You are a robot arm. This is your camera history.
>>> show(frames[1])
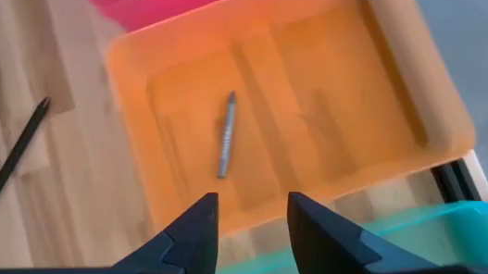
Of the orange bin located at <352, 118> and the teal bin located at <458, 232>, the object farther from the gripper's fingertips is the teal bin.
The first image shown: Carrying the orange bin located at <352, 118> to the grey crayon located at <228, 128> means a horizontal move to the left in the frame.
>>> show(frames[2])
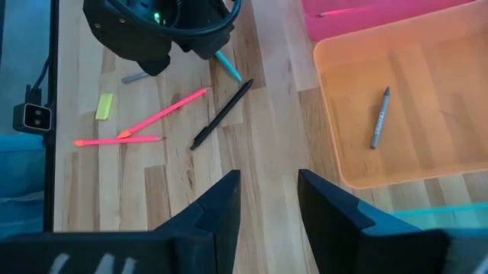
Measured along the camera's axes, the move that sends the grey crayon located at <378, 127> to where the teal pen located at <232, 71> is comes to 0.200 metres to the left, 0.094 metres up and 0.066 metres forward.
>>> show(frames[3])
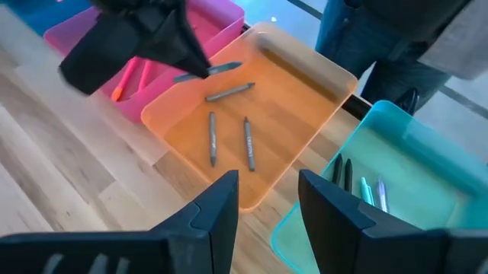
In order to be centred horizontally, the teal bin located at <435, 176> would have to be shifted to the left.
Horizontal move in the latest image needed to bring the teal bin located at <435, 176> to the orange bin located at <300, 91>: left.
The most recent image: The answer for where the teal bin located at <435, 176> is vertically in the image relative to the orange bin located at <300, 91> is down.
